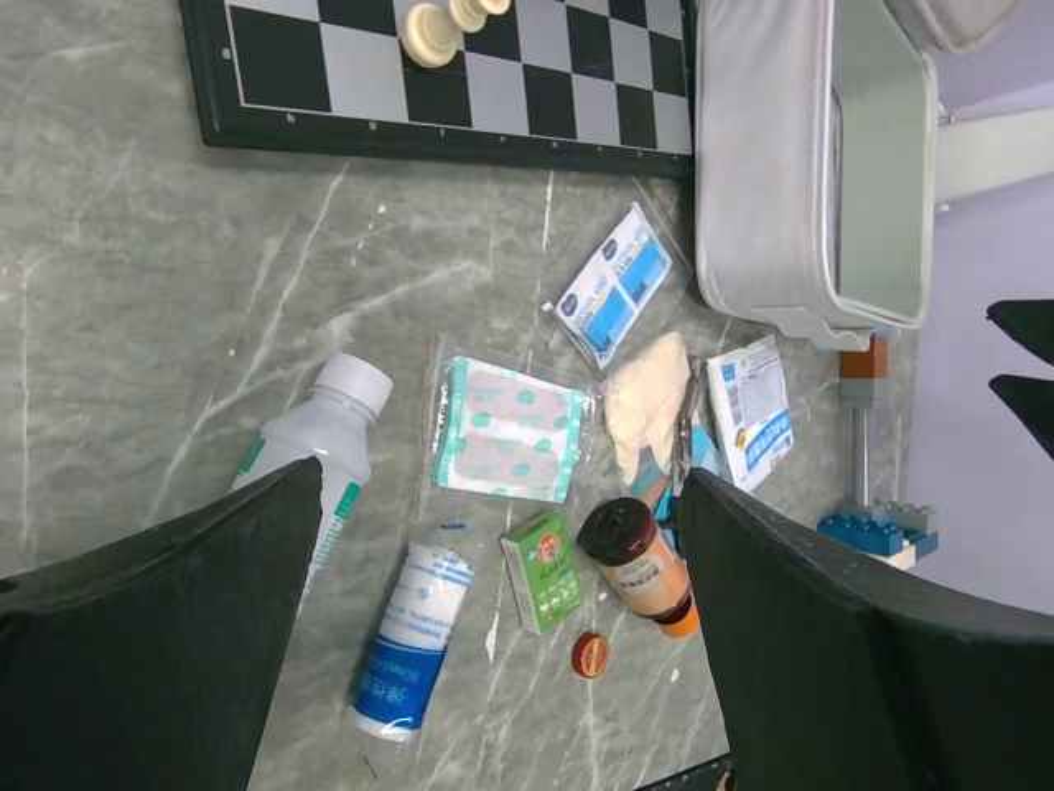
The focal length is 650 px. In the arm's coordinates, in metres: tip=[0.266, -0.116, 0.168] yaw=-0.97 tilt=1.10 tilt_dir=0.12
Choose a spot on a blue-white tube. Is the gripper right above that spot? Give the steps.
Blue-white tube: pixel (407, 651)
Spot straight below the gripper: (291, 450)
Offset right in the picture ≈ 0.058 m
Offset up in the picture ≈ -0.091 m
Picture right, in the arm's axes = (cos(yaw), sin(yaw)) = (cos(-0.97), sin(-0.97)) = (0.565, -0.825)
Picture up, in the arm's axes = (-sin(yaw), cos(yaw)) = (0.825, 0.565)
Move = offset right * picture right + offset up * picture up = 0.058 * (0.565, -0.825) + (-0.091) * (0.825, 0.565) = (-0.042, -0.099) m
Target = tip + move = (0.266, -0.116) + (-0.042, -0.099) = (0.224, -0.215) m
Length of the move = sqrt((-0.042)^2 + (-0.099)^2) = 0.108 m
Lined up (within 0.02 m)? 0.108 >= 0.02, so no
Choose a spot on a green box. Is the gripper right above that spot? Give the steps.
Green box: pixel (539, 552)
Spot straight below the gripper: (291, 450)
Offset right in the picture ≈ 0.143 m
Offset up in the picture ≈ -0.060 m
Picture right, in the arm's axes = (cos(yaw), sin(yaw)) = (cos(-0.97), sin(-0.97)) = (0.565, -0.825)
Picture up, in the arm's axes = (-sin(yaw), cos(yaw)) = (0.825, 0.565)
Move = offset right * picture right + offset up * picture up = 0.143 * (0.565, -0.825) + (-0.060) * (0.825, 0.565) = (0.031, -0.152) m
Target = tip + move = (0.266, -0.116) + (0.031, -0.152) = (0.297, -0.268) m
Length of the move = sqrt(0.031^2 + (-0.152)^2) = 0.155 m
Lined up (within 0.02 m)? 0.155 >= 0.02, so no
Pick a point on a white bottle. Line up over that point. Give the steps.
White bottle: pixel (326, 427)
Spot straight below the gripper: (291, 450)
Offset right in the picture ≈ 0.012 m
Offset up in the picture ≈ 0.009 m
Picture right, in the arm's axes = (cos(yaw), sin(yaw)) = (cos(-0.97), sin(-0.97)) = (0.565, -0.825)
Picture up, in the arm's axes = (-sin(yaw), cos(yaw)) = (0.825, 0.565)
Move = offset right * picture right + offset up * picture up = 0.012 * (0.565, -0.825) + 0.009 * (0.825, 0.565) = (0.014, -0.005) m
Target = tip + move = (0.266, -0.116) + (0.014, -0.005) = (0.280, -0.121) m
Length of the move = sqrt(0.014^2 + (-0.005)^2) = 0.015 m
Lined up already (within 0.02 m)? 0.015 < 0.02, so yes
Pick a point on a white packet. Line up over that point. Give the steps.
White packet: pixel (748, 386)
Spot straight below the gripper: (291, 450)
Offset right in the picture ≈ 0.347 m
Offset up in the picture ≈ 0.039 m
Picture right, in the arm's axes = (cos(yaw), sin(yaw)) = (cos(-0.97), sin(-0.97)) = (0.565, -0.825)
Picture up, in the arm's axes = (-sin(yaw), cos(yaw)) = (0.825, 0.565)
Move = offset right * picture right + offset up * picture up = 0.347 * (0.565, -0.825) + 0.039 * (0.825, 0.565) = (0.228, -0.264) m
Target = tip + move = (0.266, -0.116) + (0.228, -0.264) = (0.494, -0.380) m
Length of the move = sqrt(0.228^2 + (-0.264)^2) = 0.349 m
Lined up already (within 0.02 m)? 0.349 >= 0.02, so no
